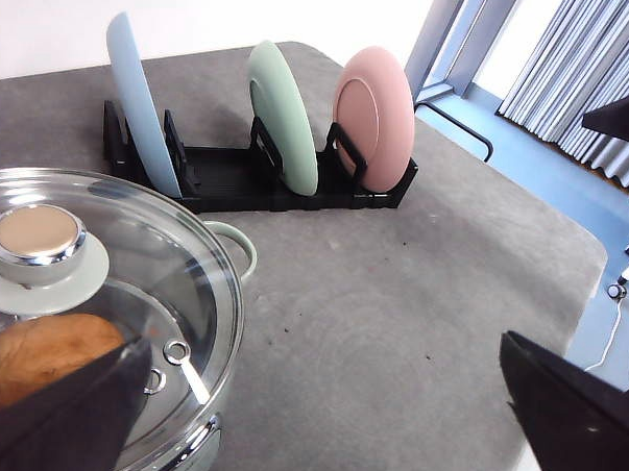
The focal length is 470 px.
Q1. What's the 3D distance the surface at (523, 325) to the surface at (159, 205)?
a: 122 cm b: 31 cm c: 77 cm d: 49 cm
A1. d

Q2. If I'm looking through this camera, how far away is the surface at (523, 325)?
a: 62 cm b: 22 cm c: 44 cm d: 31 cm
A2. a

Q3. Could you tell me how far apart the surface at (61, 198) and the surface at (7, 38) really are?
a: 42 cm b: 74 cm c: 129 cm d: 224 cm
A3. a

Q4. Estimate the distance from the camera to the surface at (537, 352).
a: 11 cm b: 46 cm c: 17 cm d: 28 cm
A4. a

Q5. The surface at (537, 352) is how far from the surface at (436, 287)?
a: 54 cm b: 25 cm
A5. a

